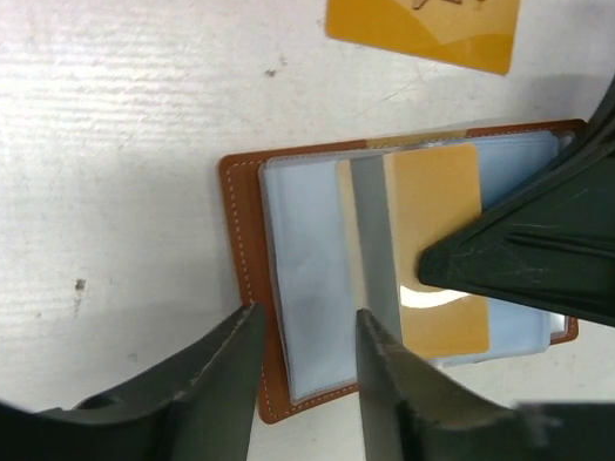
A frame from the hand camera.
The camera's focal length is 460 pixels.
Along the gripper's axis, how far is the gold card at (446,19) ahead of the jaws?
approx. 11.0 cm
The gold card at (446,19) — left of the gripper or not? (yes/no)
no
